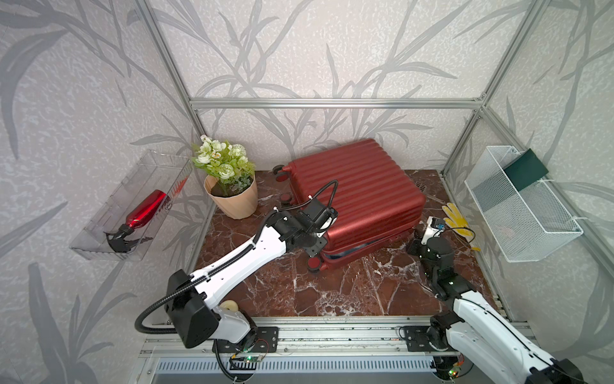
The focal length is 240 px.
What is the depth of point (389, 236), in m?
0.85
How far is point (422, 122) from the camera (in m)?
1.06
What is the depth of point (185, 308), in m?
0.39
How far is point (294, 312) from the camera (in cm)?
80.7
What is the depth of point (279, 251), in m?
0.50
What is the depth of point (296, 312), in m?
0.81
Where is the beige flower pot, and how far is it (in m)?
(236, 198), 0.912 m
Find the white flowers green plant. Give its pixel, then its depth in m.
(234, 171), 0.870 m
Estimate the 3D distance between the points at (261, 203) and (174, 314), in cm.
68.7
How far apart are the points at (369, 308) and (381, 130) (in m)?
0.75
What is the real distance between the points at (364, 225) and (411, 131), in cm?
57.6
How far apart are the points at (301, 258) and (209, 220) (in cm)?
47.9
